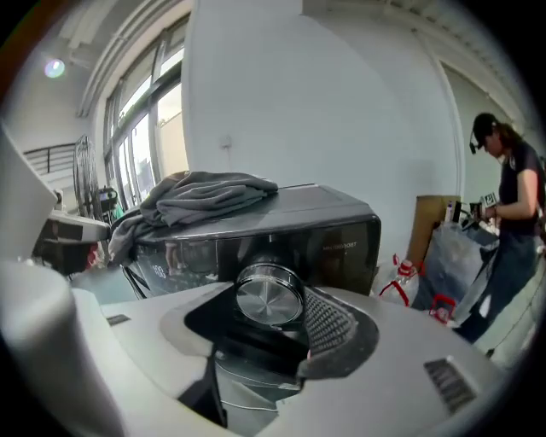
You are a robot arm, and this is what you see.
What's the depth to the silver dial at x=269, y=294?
10.2 cm
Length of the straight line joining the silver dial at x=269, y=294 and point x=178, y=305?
7.0 cm
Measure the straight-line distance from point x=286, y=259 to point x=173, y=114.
196.7 cm
